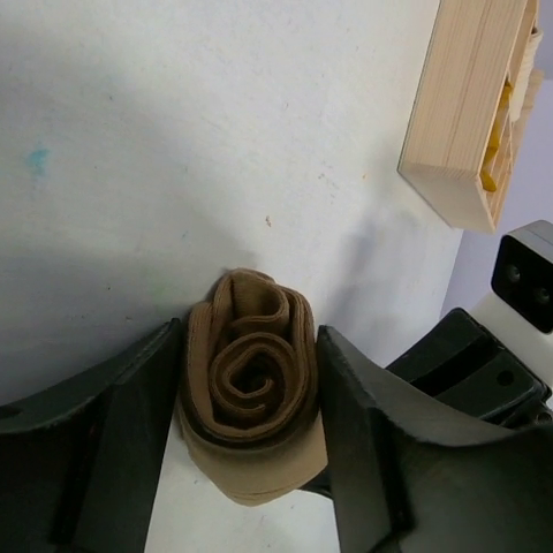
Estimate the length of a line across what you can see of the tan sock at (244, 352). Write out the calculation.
Physical span ≈ 8.2 cm
Edges: (237, 270), (258, 504)
Apparent span = sqrt((258 - 237)^2 + (504 - 270)^2) = 235 px
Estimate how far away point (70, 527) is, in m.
0.072
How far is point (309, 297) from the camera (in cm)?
24.6
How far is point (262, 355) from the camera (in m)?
0.147
